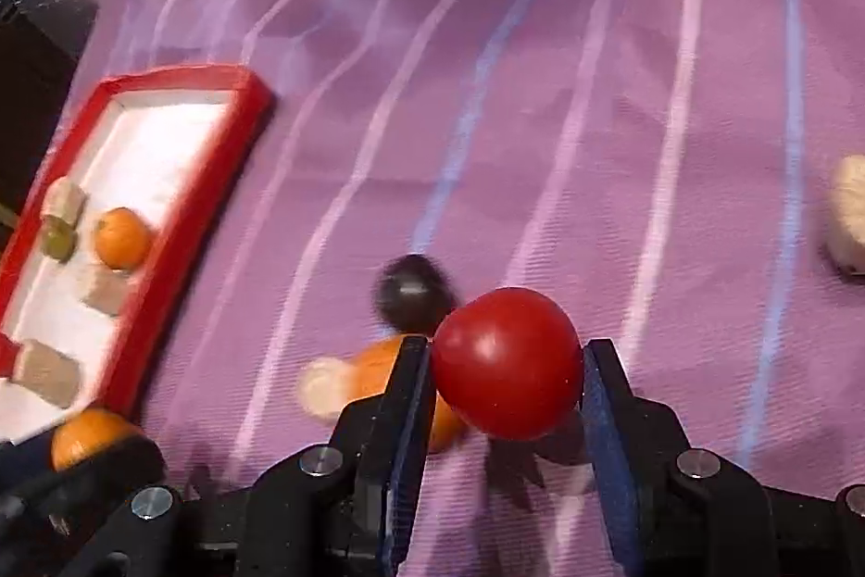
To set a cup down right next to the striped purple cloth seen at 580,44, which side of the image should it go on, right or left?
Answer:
Right.
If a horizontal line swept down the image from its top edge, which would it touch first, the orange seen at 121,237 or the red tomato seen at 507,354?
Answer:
The orange.
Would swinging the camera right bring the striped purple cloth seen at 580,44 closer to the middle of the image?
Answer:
Yes.
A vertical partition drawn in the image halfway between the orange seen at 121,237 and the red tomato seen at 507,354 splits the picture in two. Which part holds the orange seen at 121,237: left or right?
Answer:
Left.
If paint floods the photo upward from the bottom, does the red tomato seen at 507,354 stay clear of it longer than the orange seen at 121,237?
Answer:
No.
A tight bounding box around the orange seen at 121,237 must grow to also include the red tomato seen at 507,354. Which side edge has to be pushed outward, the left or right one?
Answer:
Right.
